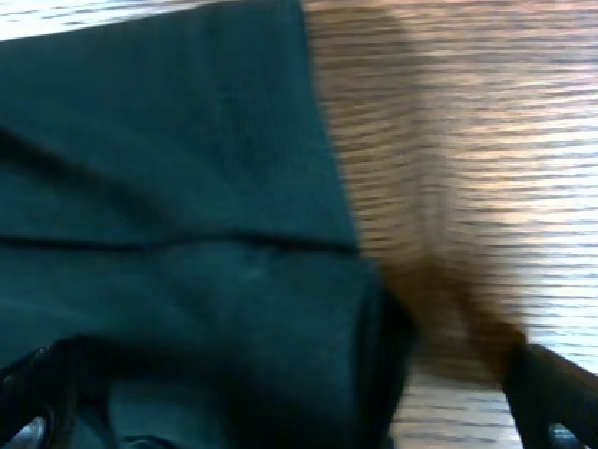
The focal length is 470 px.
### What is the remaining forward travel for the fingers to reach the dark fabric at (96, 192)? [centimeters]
2.4 centimeters.

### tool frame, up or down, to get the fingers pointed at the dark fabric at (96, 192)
Up.

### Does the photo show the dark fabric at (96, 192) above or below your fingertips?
Above.

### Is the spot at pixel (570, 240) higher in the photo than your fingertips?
Yes.

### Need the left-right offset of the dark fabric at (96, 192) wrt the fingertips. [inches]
Left: 1.8 inches.

